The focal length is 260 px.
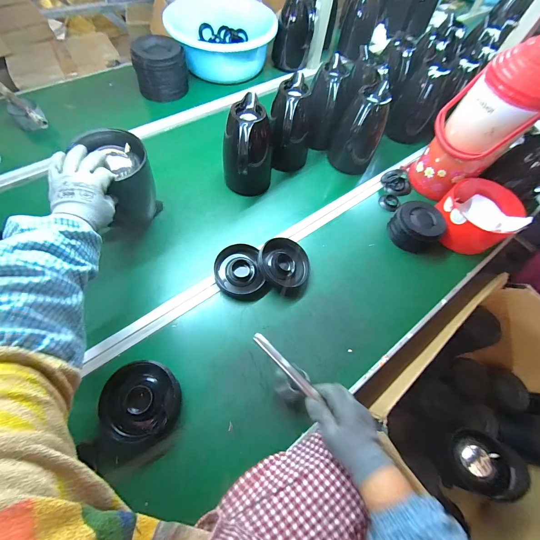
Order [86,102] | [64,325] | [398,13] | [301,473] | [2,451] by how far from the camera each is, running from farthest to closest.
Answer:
[398,13] → [86,102] → [301,473] → [64,325] → [2,451]

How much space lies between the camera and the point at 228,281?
579 mm

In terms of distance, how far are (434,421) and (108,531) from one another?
97.1 centimetres

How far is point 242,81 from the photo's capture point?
972mm

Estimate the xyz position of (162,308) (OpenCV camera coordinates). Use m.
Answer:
(-0.227, 0.082, 0.549)

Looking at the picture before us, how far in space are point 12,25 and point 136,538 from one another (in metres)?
1.814

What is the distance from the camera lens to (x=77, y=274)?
330 mm

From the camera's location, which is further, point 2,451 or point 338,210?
point 338,210

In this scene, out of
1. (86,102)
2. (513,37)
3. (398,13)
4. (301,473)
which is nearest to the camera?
(301,473)

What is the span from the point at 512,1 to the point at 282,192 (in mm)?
1338

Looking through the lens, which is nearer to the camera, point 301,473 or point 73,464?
point 73,464

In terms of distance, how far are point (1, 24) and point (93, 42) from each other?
323 millimetres

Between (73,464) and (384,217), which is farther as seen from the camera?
(384,217)

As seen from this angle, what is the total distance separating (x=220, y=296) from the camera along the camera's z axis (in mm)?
571

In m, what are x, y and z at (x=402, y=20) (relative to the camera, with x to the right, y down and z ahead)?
(0.589, -1.105, 1.147)

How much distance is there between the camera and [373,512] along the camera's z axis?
329mm

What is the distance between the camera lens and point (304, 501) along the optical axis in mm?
361

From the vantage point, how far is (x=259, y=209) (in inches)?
27.53

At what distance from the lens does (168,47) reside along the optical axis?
2.581 feet

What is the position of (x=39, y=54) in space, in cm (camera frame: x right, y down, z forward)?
(-107.5, -100.3, 120.6)

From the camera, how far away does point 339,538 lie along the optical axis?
0.341m

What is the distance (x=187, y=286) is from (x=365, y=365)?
16.54 inches

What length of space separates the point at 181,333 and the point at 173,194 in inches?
13.90
